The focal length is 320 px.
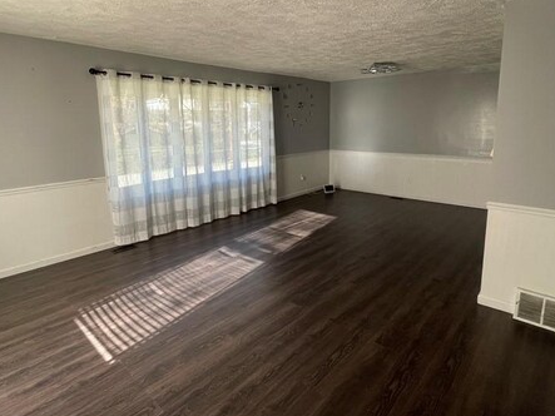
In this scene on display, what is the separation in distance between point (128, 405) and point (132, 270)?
1.68m

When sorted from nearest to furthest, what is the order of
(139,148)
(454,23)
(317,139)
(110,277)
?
(454,23) → (110,277) → (139,148) → (317,139)

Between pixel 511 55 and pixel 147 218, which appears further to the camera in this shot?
pixel 147 218

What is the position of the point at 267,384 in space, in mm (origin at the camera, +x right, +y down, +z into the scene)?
(-58, 959, 1883)

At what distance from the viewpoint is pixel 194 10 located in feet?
7.24

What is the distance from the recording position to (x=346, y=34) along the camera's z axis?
2.90 meters

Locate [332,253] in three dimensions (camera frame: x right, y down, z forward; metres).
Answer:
(0.60, 0.48, 3.58)

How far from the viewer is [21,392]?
1833mm

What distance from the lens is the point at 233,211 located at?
16.5 feet

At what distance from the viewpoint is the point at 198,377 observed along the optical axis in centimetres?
194

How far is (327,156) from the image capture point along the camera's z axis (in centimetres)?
690

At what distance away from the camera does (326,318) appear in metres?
2.46

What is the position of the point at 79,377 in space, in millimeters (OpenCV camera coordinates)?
(-1144, 963, 1939)

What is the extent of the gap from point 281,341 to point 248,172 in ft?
10.9

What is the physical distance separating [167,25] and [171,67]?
1.40 metres

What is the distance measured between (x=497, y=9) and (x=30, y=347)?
406 cm

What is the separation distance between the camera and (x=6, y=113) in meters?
2.83

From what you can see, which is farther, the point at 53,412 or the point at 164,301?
the point at 164,301

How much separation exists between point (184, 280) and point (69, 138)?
76.1 inches

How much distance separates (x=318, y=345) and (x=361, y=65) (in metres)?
3.98

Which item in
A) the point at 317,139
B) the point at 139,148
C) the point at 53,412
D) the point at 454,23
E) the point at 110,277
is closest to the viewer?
the point at 53,412

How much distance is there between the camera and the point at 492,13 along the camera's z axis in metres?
2.34

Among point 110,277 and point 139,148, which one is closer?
point 110,277
